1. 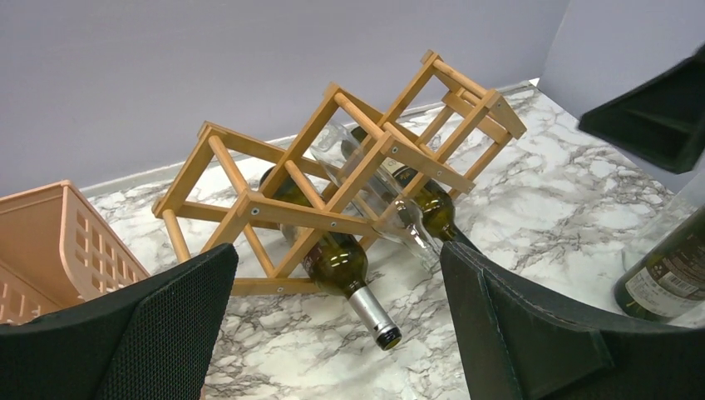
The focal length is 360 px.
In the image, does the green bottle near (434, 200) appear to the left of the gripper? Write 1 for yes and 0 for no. 0
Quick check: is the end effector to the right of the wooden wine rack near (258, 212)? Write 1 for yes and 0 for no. 1
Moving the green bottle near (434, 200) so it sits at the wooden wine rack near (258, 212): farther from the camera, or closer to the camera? closer
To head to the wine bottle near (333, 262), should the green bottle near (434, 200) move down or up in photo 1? down
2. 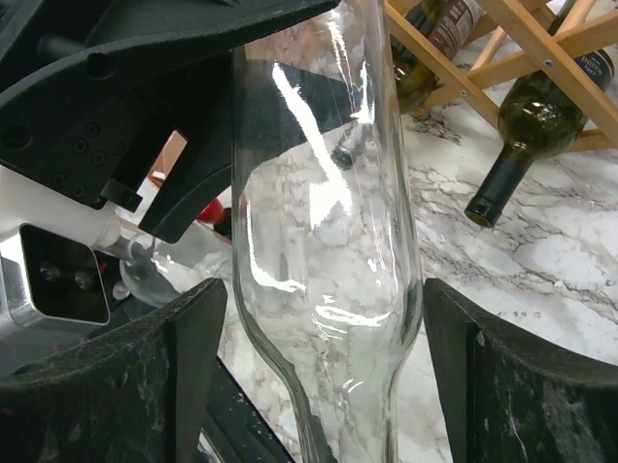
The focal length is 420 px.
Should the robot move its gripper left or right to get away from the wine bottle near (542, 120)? left
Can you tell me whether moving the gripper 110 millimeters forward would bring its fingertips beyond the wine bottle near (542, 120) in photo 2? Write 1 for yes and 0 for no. 0
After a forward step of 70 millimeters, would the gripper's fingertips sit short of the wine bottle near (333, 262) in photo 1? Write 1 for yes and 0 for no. 1
